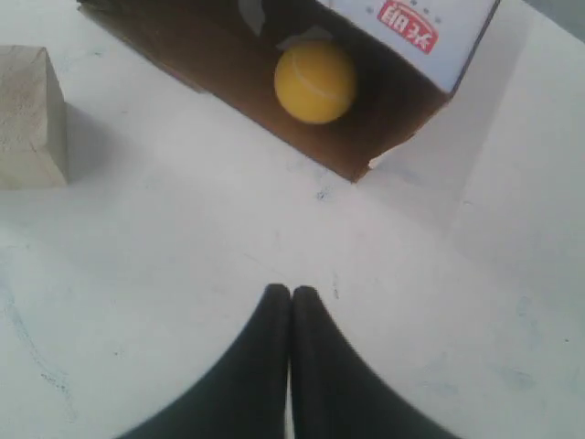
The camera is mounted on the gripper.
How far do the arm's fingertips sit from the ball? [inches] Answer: From the end effector fingertips to the ball it is 8 inches.
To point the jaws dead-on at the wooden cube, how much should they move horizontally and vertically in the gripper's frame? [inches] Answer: The gripper is lined up with the wooden cube once it moves 5 inches to the left and 1 inch up.
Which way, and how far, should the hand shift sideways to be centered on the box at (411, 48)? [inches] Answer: Laterally, the box at (411, 48) lies away from the gripper tips by 2 inches to the right.
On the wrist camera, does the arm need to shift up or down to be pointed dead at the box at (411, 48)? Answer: Judging by the wrist camera, the tool tip reaches alignment with the box at (411, 48) by moving up.
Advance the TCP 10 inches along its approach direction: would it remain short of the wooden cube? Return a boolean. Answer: False
